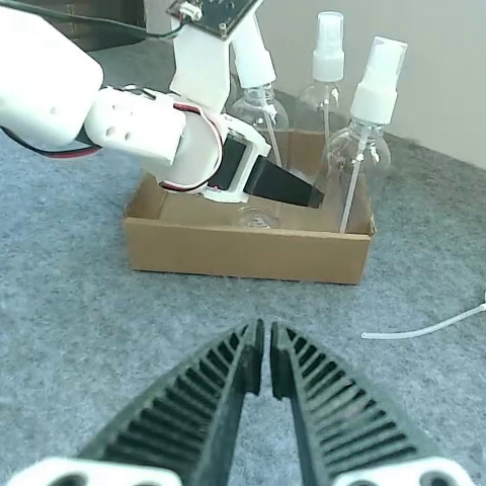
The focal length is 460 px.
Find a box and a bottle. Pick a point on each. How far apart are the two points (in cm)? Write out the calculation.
Box: at (179, 233), depth ~ 27.6 cm
Bottle: at (357, 162), depth ~ 26.6 cm
Difference across the image ~ 11.4 cm
Depth difference = 27.6 - 26.6 = 1.0 cm
Distance = sqrt(difference across the image**2 + depth difference**2) = sqrt(11.4**2 + 1.0**2) = 11.4 cm
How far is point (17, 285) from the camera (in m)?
0.28
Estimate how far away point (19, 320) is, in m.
0.26
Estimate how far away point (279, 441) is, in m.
0.22
